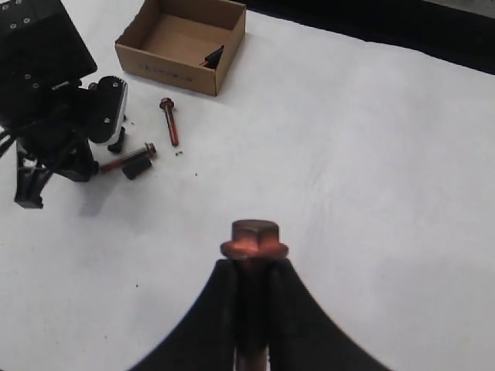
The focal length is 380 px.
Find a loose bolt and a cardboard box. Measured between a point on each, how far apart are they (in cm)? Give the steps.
Loose bolt: at (168, 120), depth ≈ 51.9 cm
Cardboard box: at (182, 39), depth ≈ 60.2 cm
Gap in the image plane ≈ 13.9 cm
Depth gap = 60.2 - 51.9 = 8.3 cm
Straight-line distance = √(gap in the image plane² + depth gap²) = √(13.9² + 8.3²) = 16.2 cm
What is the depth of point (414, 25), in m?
0.649
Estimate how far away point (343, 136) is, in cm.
52.5
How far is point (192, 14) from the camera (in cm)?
61.7
